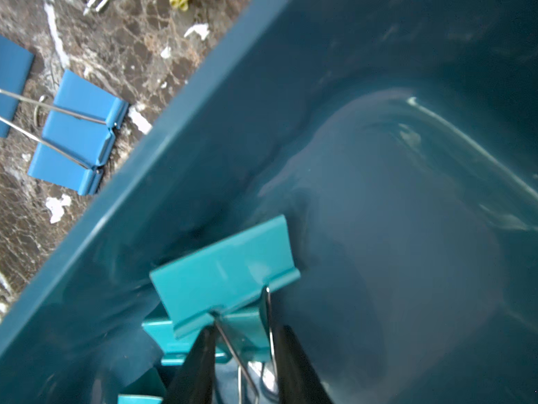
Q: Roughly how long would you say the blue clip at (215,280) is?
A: 4.8 cm
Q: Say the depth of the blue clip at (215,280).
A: 8.2 cm
